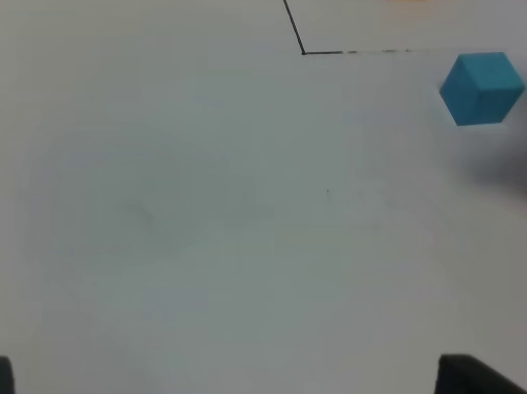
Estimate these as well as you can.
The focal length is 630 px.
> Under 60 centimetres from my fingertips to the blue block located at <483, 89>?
yes
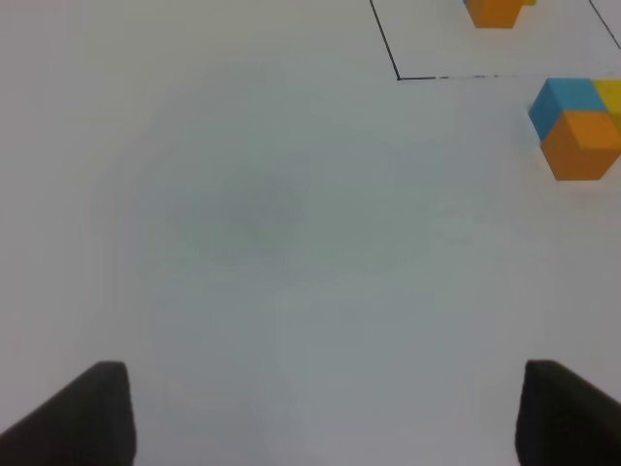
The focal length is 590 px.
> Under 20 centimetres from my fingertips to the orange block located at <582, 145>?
no
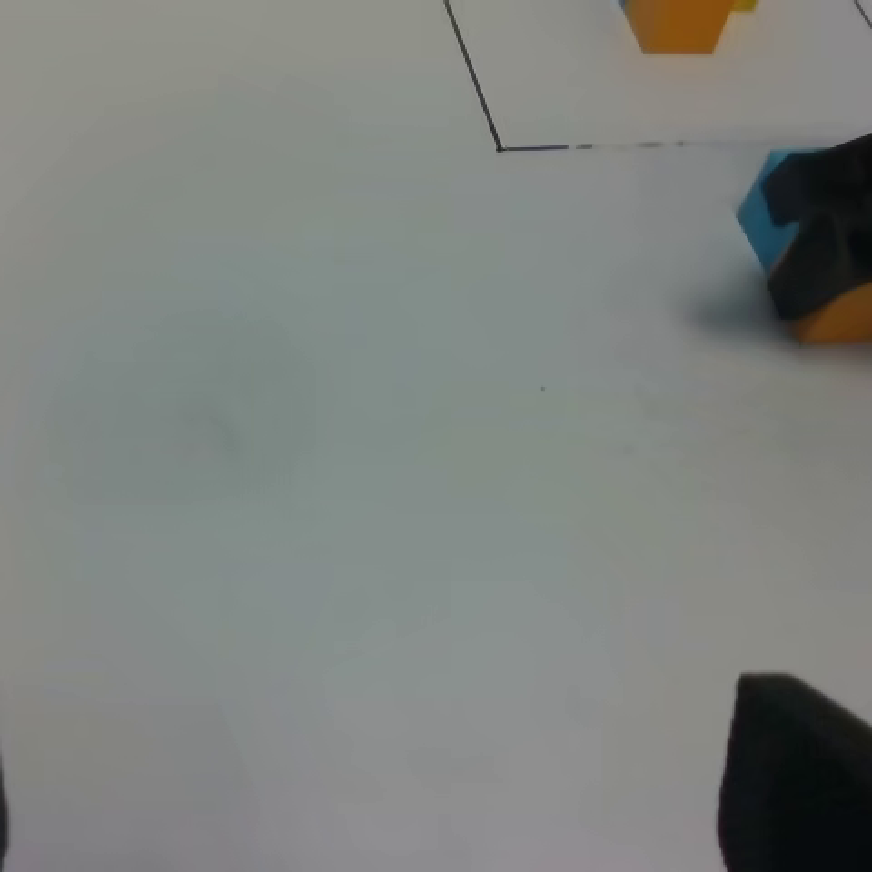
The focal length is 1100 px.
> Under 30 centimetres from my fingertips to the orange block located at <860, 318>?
no
